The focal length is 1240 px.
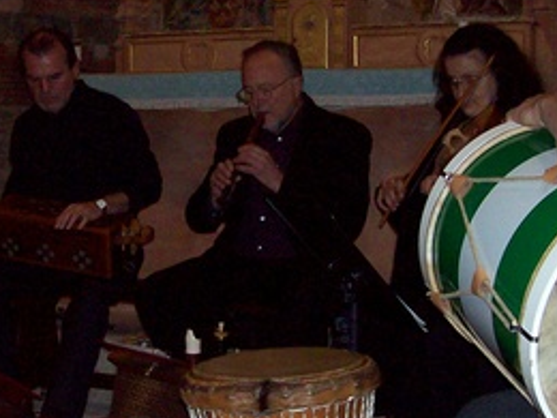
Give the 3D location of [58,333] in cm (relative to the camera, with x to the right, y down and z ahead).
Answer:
(-97, 55, 545)

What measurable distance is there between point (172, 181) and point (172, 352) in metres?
2.58

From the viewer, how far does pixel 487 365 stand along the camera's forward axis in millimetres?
3595

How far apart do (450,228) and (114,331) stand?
3464mm

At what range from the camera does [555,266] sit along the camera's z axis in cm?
216

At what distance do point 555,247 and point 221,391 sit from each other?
836mm

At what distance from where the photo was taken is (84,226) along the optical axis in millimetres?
4475

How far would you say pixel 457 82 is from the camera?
13.5 ft

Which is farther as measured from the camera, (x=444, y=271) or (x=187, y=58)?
(x=187, y=58)

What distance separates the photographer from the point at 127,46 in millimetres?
7547

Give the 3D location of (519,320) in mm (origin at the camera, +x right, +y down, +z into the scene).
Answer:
(423, 196, 2229)

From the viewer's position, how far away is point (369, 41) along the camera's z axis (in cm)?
691

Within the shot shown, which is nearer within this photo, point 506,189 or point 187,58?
point 506,189

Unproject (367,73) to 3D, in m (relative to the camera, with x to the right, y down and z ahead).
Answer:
(0.44, -0.68, 6.24)

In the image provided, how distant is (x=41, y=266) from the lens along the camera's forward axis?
481 centimetres

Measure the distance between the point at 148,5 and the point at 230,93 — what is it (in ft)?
4.60

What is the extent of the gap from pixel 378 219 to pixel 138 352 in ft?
8.32

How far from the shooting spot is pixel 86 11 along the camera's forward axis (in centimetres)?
865

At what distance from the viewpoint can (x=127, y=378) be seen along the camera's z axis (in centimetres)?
408

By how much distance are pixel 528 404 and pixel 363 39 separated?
180 inches
